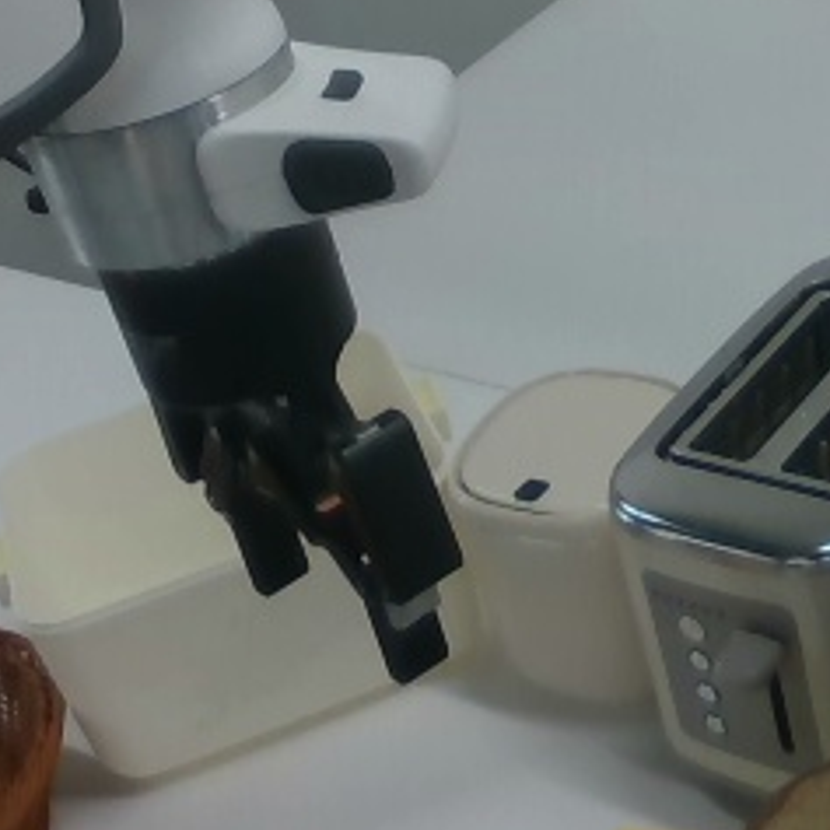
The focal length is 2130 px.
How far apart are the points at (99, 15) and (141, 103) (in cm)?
3.8
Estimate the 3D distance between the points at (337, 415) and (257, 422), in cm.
3.1
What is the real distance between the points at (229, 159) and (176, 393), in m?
0.09
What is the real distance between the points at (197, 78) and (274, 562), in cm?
22.7
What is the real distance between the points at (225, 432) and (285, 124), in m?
0.13
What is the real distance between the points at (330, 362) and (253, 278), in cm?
4.2
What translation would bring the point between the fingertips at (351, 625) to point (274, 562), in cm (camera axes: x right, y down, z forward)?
-3.1, -2.0, 2.6
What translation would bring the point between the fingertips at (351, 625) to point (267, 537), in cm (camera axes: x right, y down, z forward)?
-3.3, -2.9, 2.2
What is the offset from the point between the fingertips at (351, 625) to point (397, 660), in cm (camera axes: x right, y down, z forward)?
1.9, 0.6, -4.8
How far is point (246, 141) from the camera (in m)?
0.62
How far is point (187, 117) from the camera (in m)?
0.62
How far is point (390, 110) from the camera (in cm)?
62.9
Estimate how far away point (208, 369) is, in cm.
66.2
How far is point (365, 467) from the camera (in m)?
0.66
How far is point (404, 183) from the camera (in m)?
0.63
